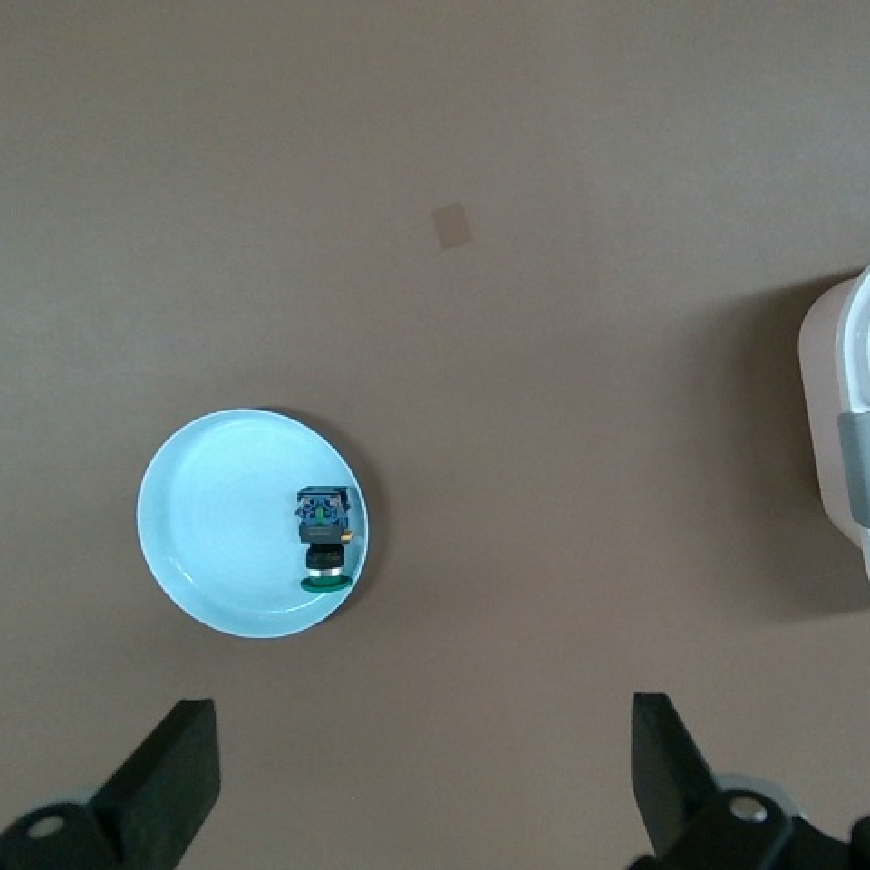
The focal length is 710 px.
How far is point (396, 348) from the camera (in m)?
0.533
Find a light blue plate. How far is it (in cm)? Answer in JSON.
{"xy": [223, 551], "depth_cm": 56.6}
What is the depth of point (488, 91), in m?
0.499
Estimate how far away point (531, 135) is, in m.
0.502
